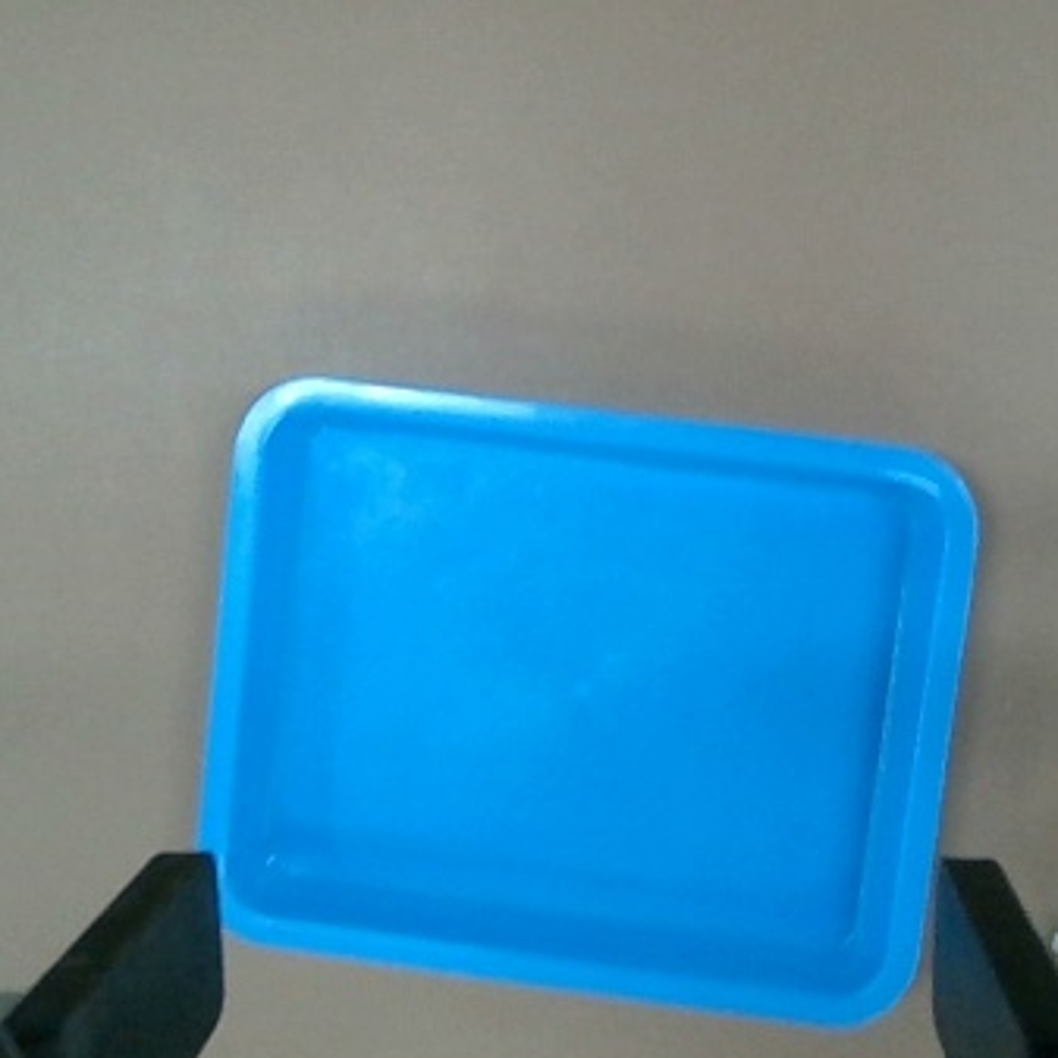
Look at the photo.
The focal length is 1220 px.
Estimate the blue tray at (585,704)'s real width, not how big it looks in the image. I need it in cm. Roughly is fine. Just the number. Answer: 33
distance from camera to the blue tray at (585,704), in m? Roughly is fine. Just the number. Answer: 0.57
